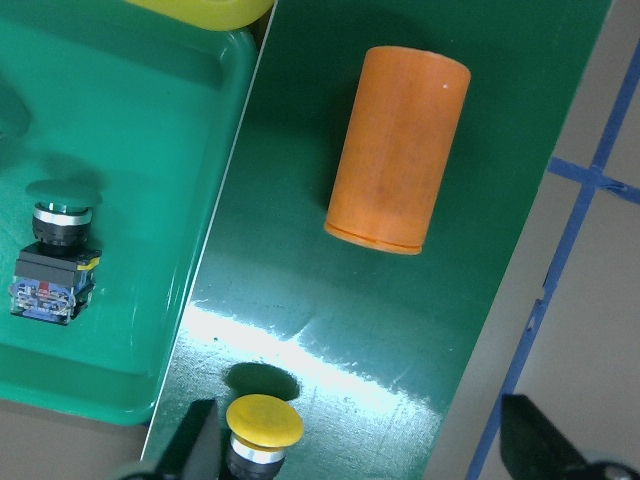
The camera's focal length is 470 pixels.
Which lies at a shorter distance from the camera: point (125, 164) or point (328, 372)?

Point (328, 372) is closest.

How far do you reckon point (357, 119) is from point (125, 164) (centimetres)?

~16.0 cm

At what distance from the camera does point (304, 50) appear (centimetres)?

Estimated at 21.1 cm.

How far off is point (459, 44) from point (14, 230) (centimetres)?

Estimated: 27.6 cm.

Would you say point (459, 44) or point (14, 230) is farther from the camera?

Point (14, 230).

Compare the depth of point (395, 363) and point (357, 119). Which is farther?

It would be point (395, 363).

